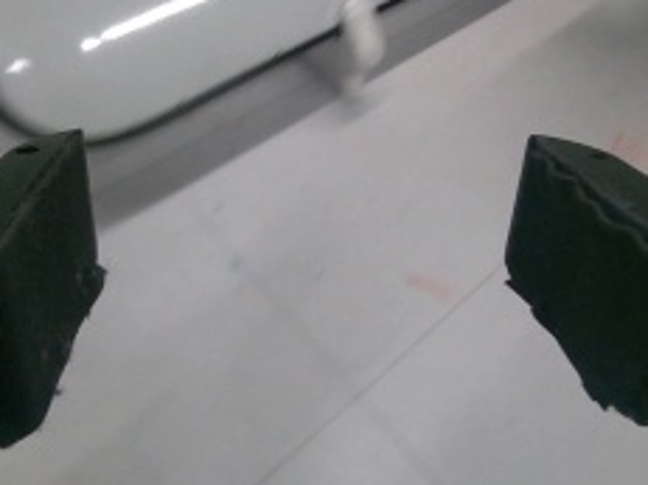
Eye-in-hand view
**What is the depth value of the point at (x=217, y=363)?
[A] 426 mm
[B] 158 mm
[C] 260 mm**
B

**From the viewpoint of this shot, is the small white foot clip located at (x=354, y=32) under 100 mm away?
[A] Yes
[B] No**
B

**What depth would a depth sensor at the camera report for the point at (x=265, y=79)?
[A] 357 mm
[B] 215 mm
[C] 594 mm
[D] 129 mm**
B

